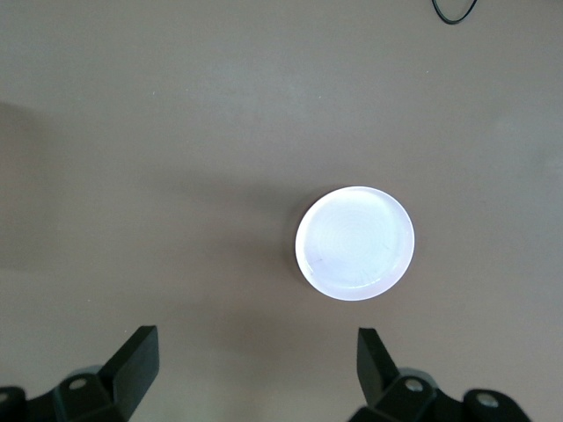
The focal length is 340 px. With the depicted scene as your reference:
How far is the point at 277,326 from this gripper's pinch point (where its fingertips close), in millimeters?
430

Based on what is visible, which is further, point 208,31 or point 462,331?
point 462,331

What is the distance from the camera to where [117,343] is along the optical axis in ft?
1.884

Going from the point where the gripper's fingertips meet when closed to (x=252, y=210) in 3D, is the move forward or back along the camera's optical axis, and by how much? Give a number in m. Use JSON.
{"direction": "forward", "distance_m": 0.366}

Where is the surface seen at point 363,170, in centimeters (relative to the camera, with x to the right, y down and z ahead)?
(12.2, -6.3, 51.9)

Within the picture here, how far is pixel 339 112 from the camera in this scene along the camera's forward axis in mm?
500

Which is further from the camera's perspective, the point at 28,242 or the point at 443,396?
the point at 28,242

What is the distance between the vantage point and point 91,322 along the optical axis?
56.5 centimetres

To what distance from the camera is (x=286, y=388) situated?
600 millimetres

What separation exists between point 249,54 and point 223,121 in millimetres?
102

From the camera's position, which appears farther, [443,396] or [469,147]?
[469,147]

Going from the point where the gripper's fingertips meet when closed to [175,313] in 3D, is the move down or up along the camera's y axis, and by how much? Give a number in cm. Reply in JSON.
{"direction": "down", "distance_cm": 10.9}

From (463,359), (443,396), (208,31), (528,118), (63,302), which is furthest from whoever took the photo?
(463,359)

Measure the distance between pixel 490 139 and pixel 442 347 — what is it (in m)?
0.357

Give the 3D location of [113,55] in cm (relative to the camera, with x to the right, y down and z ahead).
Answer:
(-24.2, -22.2, 47.8)

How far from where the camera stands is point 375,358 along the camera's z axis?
4.85 inches

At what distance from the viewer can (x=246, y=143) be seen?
507mm

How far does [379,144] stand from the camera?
511 millimetres

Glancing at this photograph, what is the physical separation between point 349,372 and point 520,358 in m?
0.303

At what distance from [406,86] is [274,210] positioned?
0.267m

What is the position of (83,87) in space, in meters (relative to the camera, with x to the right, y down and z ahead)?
(-0.289, -0.180, 0.486)

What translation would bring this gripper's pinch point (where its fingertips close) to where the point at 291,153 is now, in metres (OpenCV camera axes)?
(0.023, -0.148, 0.348)

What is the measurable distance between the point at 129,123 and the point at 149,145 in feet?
0.135

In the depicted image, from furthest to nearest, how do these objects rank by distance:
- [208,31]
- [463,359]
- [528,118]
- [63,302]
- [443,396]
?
[463,359] > [63,302] > [528,118] > [208,31] > [443,396]

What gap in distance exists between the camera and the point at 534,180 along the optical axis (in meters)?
0.528

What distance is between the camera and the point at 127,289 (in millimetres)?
554

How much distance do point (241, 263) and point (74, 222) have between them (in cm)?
26.8
